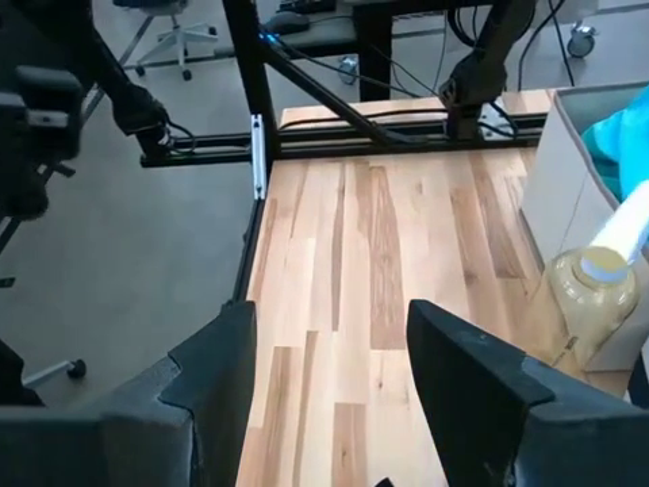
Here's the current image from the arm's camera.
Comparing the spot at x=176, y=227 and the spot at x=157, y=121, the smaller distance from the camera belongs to the spot at x=157, y=121.
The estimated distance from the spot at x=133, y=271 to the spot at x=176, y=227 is twenty-nine centimetres.
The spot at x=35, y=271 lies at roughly one hundred ninety-five centimetres from the camera.
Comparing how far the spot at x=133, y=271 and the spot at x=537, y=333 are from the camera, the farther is the spot at x=133, y=271.
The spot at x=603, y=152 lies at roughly fifty-three centimetres from the camera.
